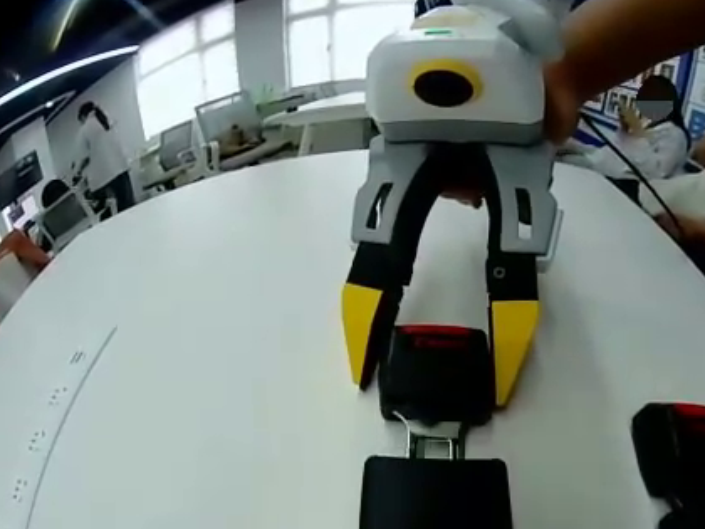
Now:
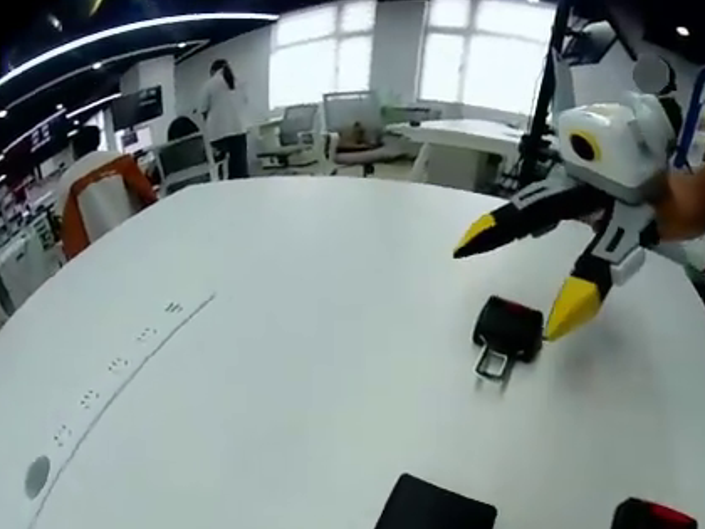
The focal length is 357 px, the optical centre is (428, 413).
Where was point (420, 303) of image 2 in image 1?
[336, 262]
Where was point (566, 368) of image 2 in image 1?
hidden
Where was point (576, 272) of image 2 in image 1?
moved
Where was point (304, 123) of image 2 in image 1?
[182, 142]
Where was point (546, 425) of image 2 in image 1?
hidden
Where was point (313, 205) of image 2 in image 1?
[200, 207]
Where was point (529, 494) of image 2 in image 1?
[531, 434]
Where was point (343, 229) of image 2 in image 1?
[235, 218]
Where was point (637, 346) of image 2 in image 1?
[584, 250]
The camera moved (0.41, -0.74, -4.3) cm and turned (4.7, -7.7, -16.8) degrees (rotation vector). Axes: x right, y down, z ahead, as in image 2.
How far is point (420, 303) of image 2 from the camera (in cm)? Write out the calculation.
Same point in image 1: (336, 262)
Lens distortion: too large to triangulate
Depth ≈ 30.3 cm
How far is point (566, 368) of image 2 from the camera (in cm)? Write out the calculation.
Same point in image 1: hidden, so can't triangulate
Depth ≈ 26.6 cm
